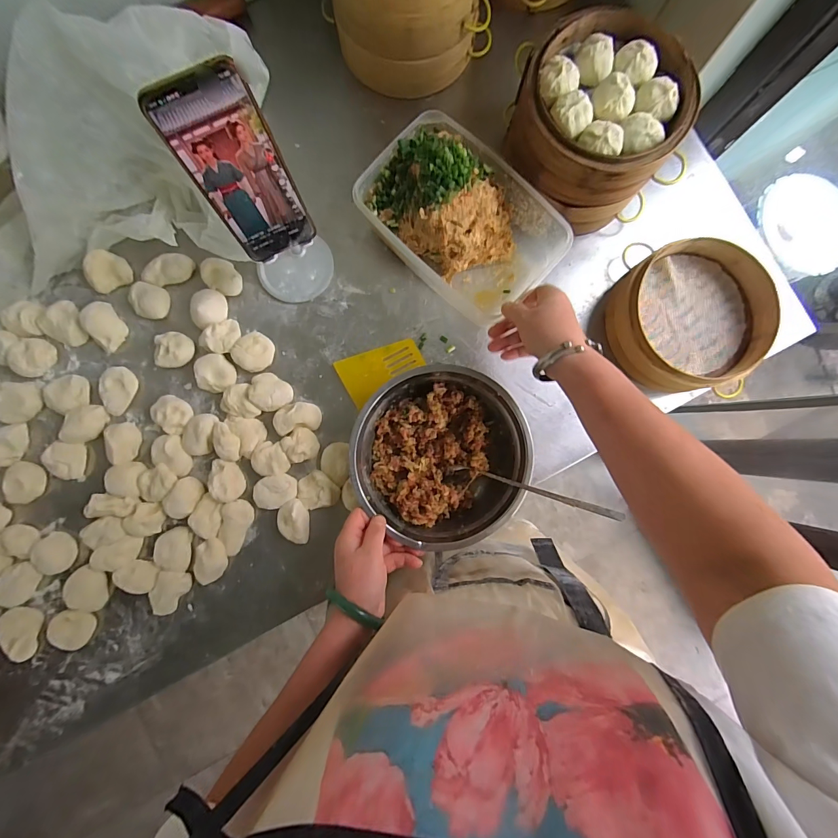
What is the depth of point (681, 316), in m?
0.440
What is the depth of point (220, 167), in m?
0.337
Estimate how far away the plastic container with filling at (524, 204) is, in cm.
45.7
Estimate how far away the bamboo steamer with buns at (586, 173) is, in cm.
44.1
